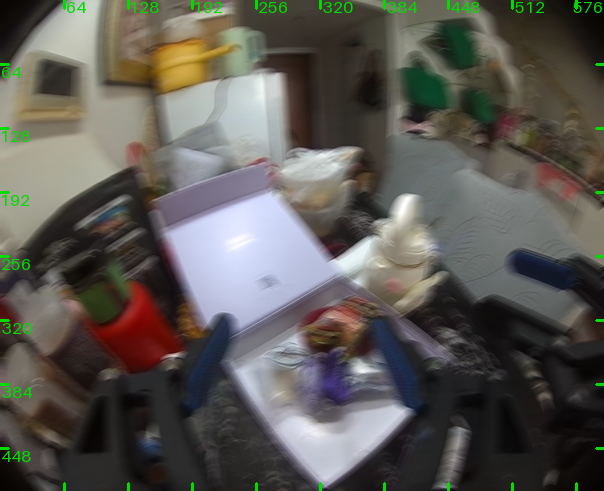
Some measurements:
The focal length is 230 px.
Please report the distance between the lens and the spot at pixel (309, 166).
0.443 m
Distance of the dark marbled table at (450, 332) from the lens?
0.320 m
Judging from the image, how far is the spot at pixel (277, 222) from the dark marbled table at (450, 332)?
0.359 m
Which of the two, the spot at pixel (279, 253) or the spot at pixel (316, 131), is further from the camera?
the spot at pixel (316, 131)
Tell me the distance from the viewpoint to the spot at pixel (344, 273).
0.420 m
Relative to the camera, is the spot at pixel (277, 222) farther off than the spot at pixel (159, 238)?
yep
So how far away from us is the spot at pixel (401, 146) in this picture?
0.832 m
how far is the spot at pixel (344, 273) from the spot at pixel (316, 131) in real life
3.737 m
